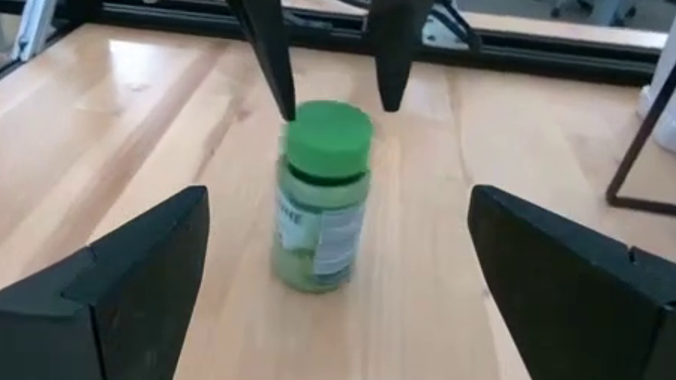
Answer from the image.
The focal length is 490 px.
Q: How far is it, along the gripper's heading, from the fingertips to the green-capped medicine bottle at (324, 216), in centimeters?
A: around 11.0 centimeters
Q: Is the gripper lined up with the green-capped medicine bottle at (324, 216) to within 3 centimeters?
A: no
